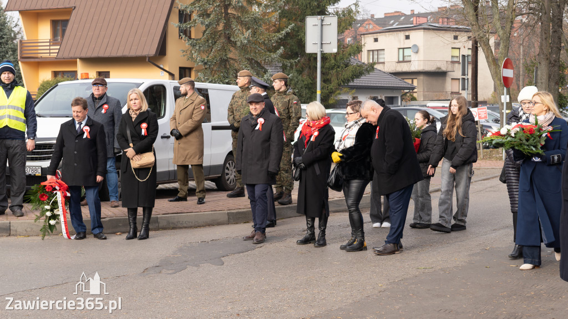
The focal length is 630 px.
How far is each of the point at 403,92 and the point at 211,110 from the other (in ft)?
146

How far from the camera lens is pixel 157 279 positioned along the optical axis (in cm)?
616

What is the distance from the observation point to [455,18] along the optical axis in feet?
85.1

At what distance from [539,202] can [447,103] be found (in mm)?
51232

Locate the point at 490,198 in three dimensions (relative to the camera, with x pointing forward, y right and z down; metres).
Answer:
(12.50, 4.10, 0.77)

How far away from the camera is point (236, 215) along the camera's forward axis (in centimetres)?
979

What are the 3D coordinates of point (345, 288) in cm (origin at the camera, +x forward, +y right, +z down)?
(583, 57, 120)

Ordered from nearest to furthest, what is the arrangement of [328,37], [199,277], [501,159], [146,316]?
[146,316] → [199,277] → [328,37] → [501,159]

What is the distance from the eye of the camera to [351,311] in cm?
512

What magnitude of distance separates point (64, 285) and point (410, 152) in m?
4.07

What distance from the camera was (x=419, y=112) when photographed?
30.3 ft

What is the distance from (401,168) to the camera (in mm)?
7336

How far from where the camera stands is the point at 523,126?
656 cm

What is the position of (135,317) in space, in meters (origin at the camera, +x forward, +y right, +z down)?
(4.96, -1.18, 1.24)

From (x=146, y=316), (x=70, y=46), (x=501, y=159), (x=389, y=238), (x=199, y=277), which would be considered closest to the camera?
(x=146, y=316)

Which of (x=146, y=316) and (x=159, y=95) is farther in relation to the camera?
(x=159, y=95)

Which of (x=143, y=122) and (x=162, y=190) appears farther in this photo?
(x=162, y=190)

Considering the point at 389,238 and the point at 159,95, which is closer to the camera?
the point at 389,238

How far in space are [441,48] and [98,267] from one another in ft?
221

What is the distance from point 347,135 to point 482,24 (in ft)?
59.0

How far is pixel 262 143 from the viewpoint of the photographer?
8156 millimetres

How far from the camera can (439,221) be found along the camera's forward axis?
29.6ft

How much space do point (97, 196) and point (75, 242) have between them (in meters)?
0.66
